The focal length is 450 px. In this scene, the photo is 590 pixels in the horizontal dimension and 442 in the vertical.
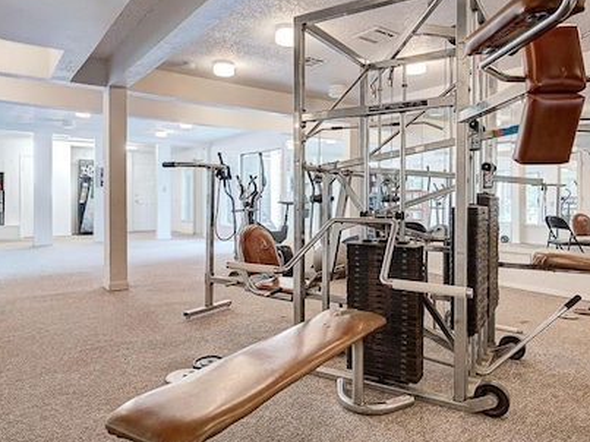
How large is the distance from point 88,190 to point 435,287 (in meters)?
12.5

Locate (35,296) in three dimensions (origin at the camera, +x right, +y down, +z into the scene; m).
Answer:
(-2.67, 0.77, 4.69)

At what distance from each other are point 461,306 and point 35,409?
2.08m

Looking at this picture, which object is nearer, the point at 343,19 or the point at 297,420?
the point at 297,420

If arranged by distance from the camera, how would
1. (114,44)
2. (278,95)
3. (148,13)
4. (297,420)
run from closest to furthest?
1. (297,420)
2. (148,13)
3. (114,44)
4. (278,95)

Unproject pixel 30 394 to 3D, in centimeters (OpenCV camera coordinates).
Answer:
(-136, 89, 236)

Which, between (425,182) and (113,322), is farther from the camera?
(425,182)

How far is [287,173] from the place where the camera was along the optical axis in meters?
9.81

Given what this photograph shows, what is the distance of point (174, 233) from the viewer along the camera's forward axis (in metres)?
13.0

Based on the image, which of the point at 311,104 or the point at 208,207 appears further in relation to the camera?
the point at 311,104

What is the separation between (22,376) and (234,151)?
9561 mm

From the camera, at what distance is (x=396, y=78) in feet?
19.5

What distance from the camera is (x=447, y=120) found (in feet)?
15.3

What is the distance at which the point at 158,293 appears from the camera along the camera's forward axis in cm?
484

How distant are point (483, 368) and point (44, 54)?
16.1 feet

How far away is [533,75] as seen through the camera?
1.57 meters

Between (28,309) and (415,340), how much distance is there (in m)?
3.59

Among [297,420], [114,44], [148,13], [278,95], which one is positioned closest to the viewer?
[297,420]

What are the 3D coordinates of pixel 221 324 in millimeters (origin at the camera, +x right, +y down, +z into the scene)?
(-596, 837, 3702)

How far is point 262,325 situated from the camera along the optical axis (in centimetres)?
367

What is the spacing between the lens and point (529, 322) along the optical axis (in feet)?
12.3

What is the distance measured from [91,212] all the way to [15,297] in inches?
338

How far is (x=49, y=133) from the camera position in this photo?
31.4 feet
